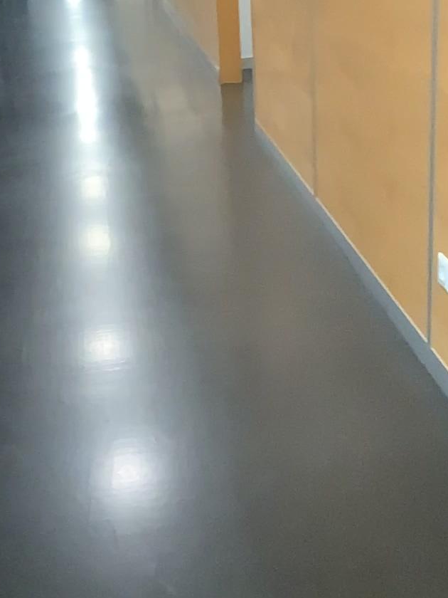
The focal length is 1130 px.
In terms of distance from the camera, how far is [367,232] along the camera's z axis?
3882 millimetres

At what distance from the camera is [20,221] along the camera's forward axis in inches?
189

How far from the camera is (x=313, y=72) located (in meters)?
4.41

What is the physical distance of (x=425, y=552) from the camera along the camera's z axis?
242cm

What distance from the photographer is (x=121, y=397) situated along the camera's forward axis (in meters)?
3.20

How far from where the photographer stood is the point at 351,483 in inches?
107

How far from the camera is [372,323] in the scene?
3.61 metres

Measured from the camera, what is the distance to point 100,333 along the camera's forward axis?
143 inches

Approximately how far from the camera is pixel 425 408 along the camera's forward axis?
9.94 feet
